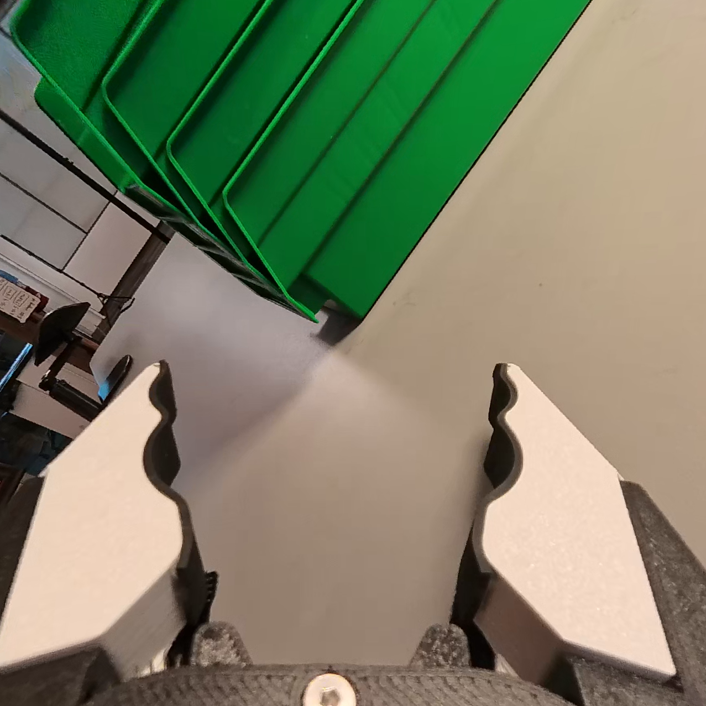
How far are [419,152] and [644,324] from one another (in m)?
0.147

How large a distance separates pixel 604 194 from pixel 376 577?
0.176 m

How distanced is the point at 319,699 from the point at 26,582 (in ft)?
0.153

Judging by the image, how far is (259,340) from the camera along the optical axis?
1.121 ft

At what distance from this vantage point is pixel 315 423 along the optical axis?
23.6cm

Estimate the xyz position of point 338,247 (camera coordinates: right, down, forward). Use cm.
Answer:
(-0.9, -5.1, 23.3)

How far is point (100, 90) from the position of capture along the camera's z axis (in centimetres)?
16.2

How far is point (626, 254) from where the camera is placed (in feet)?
0.557

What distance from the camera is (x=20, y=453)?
4.091 m

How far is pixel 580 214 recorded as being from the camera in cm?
19.5

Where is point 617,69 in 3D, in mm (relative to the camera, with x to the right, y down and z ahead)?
(123, -131, 232)

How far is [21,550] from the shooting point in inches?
2.55

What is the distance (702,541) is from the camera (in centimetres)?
10.8

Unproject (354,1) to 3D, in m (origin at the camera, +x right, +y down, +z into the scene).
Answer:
(-0.001, -0.145, 0.203)

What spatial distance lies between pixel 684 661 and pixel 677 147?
18.6 cm

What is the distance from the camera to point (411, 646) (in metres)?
0.137
